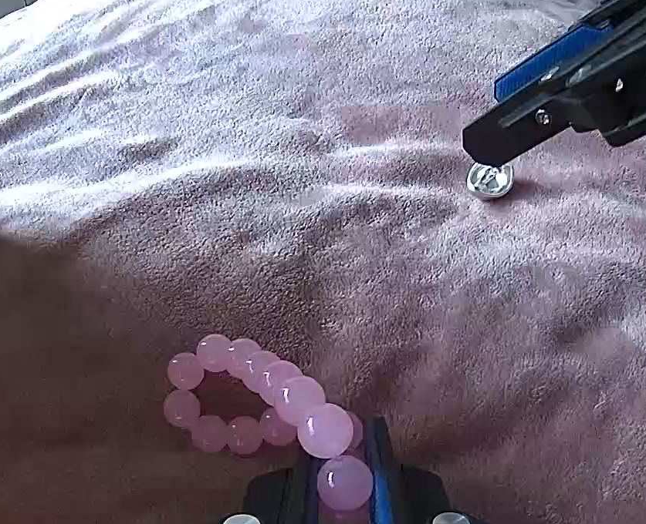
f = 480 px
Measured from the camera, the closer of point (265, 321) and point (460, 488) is point (460, 488).
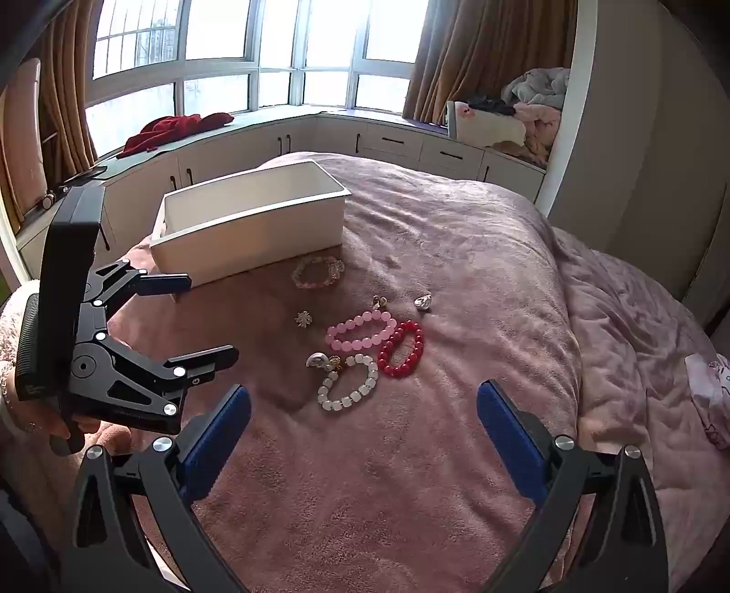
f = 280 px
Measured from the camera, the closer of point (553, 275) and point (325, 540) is point (325, 540).
